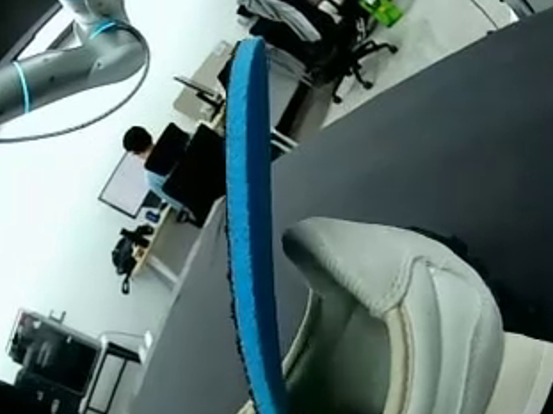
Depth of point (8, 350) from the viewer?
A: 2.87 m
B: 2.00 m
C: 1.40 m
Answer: B
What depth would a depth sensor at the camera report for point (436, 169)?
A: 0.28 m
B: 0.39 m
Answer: A
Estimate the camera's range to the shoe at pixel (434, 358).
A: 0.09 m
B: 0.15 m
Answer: A
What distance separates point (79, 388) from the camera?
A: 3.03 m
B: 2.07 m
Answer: B
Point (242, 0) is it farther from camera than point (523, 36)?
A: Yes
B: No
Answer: A
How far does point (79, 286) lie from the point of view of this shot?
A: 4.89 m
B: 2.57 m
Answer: B
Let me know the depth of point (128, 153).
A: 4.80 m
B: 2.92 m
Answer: B
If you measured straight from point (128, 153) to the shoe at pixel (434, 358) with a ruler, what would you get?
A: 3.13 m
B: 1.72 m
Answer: A
